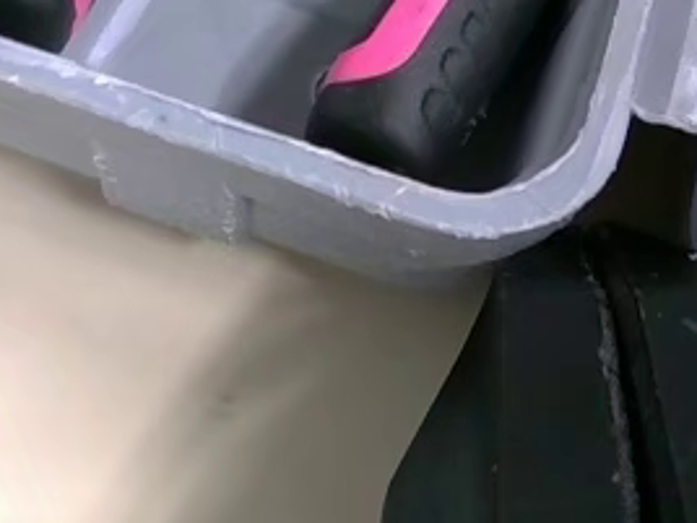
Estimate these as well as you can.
1. Estimate, in the real 3D scene, the distance from point (68, 261) to point (661, 134). (in m)
Somewhere around 0.053 meters.
2. From the camera, how far is point (661, 134)? (in m)
Around 0.082 meters.
3. Judging from the image, how far is point (661, 128) from point (654, 300)? (in m)
Around 0.017 meters.
4. Which has the lower depth value, point (68, 261) or point (513, 336)?
Point (513, 336) is closest.
